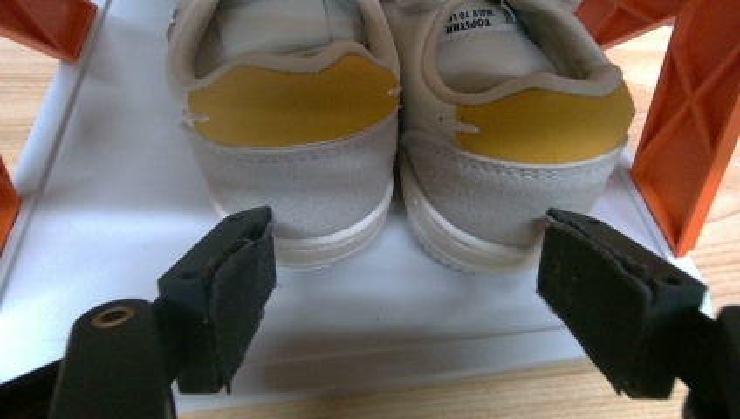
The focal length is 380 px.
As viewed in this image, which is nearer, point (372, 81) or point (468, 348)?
point (372, 81)

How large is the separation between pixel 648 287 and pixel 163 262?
132 millimetres

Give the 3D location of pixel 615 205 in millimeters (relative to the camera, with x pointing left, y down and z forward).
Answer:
(-99, -2, 152)

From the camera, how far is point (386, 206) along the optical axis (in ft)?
0.405

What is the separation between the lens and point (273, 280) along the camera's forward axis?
0.088 m

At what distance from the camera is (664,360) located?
0.219 ft

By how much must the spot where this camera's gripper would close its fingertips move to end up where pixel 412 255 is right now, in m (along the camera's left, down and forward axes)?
(-0.006, 0.009, 0.022)

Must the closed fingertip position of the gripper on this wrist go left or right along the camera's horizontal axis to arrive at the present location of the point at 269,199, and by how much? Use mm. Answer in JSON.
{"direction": "left", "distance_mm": 34}

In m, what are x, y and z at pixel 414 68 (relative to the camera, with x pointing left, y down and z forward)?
(-0.012, -0.038, 0.101)

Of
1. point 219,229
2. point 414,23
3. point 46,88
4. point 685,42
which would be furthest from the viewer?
point 46,88

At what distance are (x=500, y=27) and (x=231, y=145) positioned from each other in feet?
0.289

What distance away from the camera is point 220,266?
0.066m

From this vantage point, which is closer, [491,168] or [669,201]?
[491,168]

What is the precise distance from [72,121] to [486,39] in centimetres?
15.7

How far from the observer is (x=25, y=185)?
0.433 feet

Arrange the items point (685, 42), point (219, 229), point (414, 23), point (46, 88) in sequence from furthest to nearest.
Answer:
point (46, 88), point (685, 42), point (414, 23), point (219, 229)

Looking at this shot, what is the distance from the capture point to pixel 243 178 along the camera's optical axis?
3.59 inches

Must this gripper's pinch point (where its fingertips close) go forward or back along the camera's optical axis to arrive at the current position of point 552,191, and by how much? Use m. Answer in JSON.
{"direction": "back", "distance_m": 0.020}

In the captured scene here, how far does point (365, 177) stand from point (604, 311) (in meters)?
0.063

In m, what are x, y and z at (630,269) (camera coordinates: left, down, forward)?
(-0.048, 0.011, 0.070)

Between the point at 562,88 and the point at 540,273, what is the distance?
4.4 cm

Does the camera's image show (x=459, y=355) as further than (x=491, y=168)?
Yes

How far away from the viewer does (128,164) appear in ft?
0.464

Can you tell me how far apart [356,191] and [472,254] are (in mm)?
40

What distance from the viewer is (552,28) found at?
4.34 inches

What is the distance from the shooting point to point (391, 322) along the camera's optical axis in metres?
0.124

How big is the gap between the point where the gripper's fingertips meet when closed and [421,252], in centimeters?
2.6
